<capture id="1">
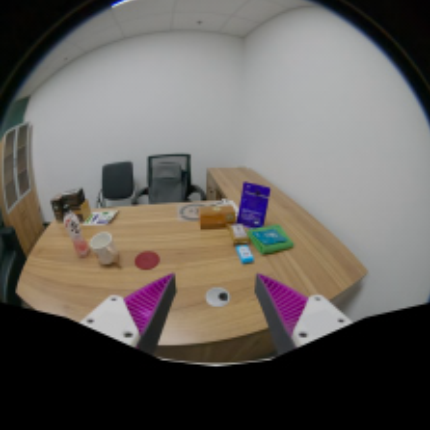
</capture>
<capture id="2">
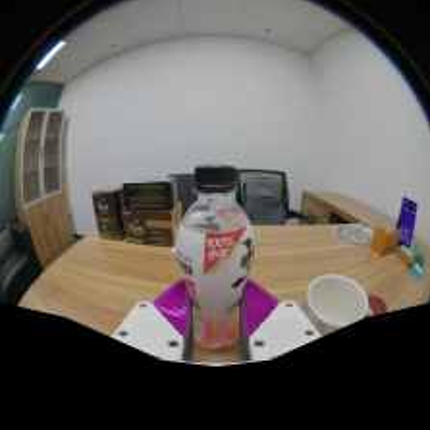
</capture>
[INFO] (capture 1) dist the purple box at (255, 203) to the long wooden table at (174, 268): 0.424 meters
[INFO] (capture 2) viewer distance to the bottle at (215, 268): 0.099 meters
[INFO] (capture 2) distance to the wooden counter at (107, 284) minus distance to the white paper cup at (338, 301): 0.102 meters
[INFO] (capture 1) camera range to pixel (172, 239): 0.642 meters
